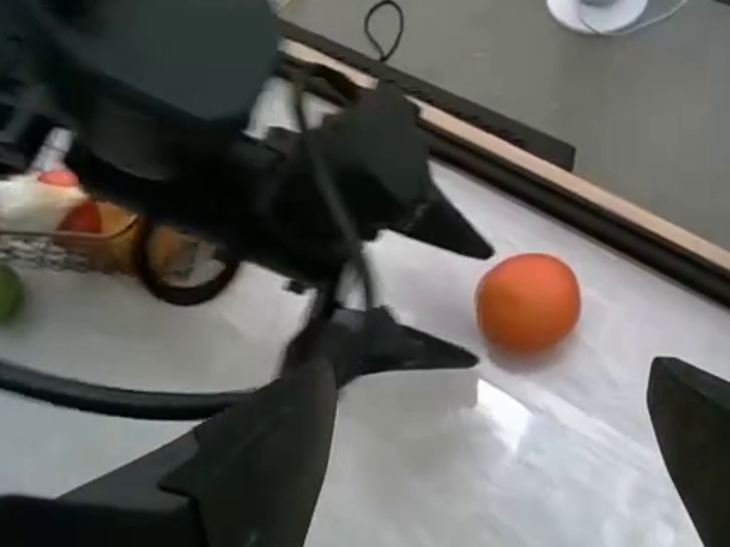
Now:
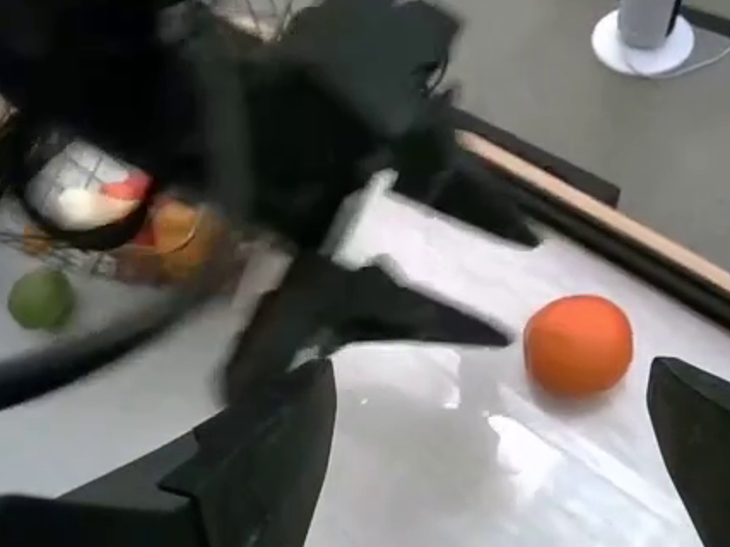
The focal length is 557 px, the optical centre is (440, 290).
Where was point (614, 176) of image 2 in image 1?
[568, 134]
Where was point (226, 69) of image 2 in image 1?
moved
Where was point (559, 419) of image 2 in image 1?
[518, 374]
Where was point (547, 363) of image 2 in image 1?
[502, 323]
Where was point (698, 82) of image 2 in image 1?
[653, 38]
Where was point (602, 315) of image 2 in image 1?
[551, 273]
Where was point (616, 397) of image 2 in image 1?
[569, 351]
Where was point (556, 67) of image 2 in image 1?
[511, 28]
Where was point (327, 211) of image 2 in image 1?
moved
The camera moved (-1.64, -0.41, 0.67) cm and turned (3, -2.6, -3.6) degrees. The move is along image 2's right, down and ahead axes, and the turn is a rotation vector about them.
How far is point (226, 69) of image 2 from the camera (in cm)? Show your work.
Match in image 1: it moved, so can't triangulate
Estimated depth ≈ 19.1 cm
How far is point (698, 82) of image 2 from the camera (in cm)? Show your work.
Match in image 1: (653, 38)
Lens distortion: small
Corrected for the turn = (653, 38) rotated by (-3, 2.6, 3.6) degrees = (692, 82)
Disparity in x = 692 − 698 = -6 px, too small to triangulate
Estimated depth ≈ 162.3 cm
